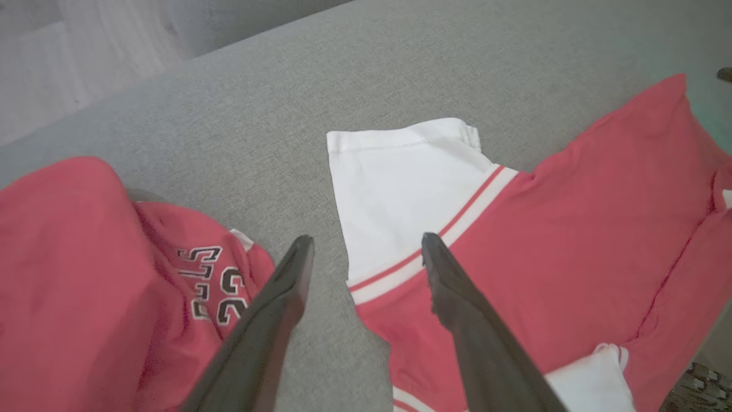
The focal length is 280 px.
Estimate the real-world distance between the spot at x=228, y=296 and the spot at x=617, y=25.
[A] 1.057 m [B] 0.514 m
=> B
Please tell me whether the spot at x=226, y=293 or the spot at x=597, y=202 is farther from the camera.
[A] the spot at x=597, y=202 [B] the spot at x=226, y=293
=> A
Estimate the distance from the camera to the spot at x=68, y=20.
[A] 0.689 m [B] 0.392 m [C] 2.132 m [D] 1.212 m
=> A
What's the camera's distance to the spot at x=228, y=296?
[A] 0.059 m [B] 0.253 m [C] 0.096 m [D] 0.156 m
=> D
